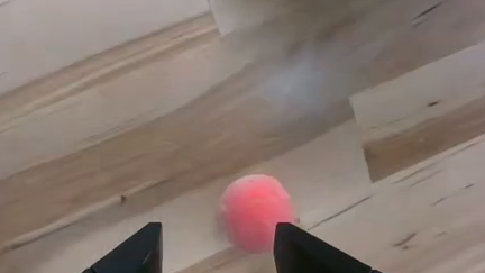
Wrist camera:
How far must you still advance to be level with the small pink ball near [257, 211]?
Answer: About 2.2 inches, forward only.
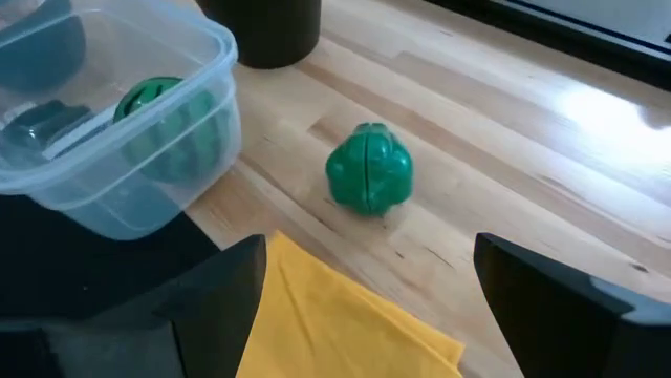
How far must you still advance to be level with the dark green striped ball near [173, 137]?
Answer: About 2.6 inches, forward only.
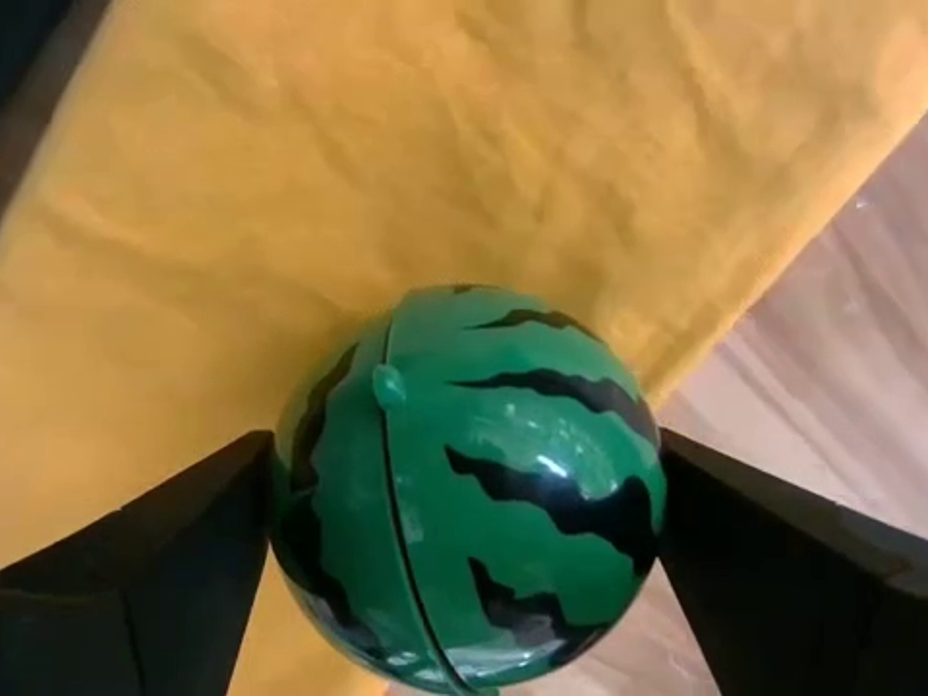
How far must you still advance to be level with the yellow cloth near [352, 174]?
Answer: About 0.6 inches, forward only.
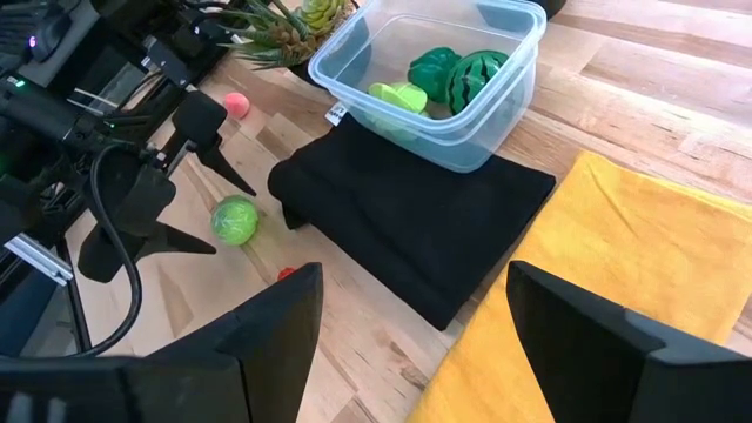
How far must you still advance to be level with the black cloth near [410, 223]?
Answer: About 7.8 inches, forward only.
